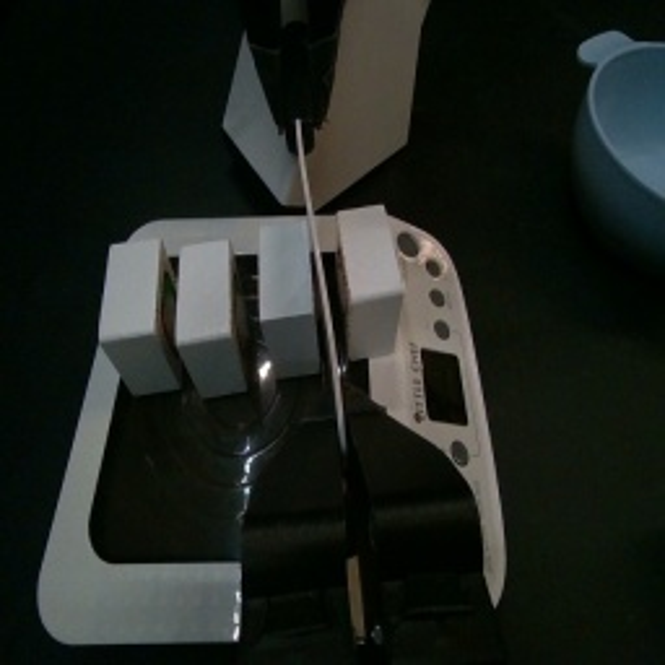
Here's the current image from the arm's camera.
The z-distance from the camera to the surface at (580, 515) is 17.8 centimetres.
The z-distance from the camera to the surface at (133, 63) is 31.1 centimetres.
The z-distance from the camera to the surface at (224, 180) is 25.5 centimetres.
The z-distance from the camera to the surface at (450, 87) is 31.1 centimetres.
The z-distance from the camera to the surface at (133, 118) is 28.3 centimetres.
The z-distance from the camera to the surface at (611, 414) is 19.8 centimetres.
